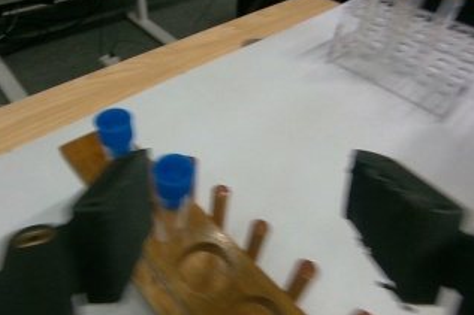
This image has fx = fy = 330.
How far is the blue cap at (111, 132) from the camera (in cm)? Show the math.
True size ≈ 1.4 cm
Endpoints: (99, 134), (131, 131)
Apparent size = √((131 − 99)² + (134 − 131)²) = 32 px
Depth = focal length × true size ÷ apparent size = 330 × 1.4 ÷ 32 = 14.4 cm
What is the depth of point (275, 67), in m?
0.41
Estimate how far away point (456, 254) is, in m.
0.07
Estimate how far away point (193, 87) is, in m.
0.37
